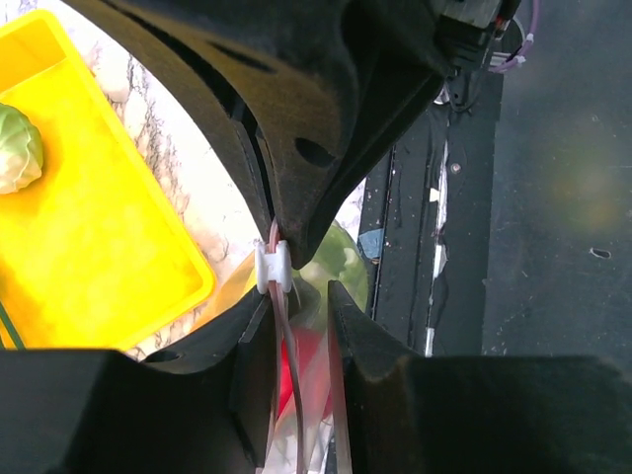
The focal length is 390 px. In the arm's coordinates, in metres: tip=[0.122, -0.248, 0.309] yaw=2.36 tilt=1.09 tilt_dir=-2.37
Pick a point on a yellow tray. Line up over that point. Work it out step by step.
Yellow tray: pixel (102, 266)
Spot straight below the gripper: (307, 314)
Gap right in the picture ≈ -0.233 m
Gap up in the picture ≈ 0.053 m
Picture right, in the arm's axes = (cos(yaw), sin(yaw)) = (cos(2.36), sin(2.36)) = (-0.710, 0.704)
Picture up, in the arm's axes = (-sin(yaw), cos(yaw)) = (-0.704, -0.710)
Move = gap right × picture right + gap up × picture up = -0.233 × (-0.710, 0.704) + 0.053 × (-0.704, -0.710) = (0.128, -0.202) m
New position = tip + move = (0.122, -0.248) + (0.128, -0.202) = (0.250, -0.450) m
Distance to move = √(0.128² + (-0.202)²) = 0.239 m
Already lined up (within 0.02 m)? 0.239 ≥ 0.02, so no
